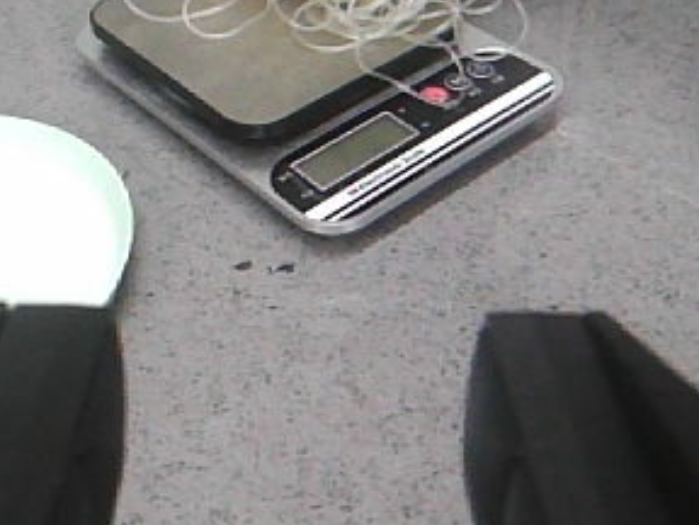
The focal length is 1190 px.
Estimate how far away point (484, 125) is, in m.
0.501
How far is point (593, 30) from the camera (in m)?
0.594
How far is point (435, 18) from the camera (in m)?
0.547
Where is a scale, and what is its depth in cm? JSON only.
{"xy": [314, 127], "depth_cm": 50.5}
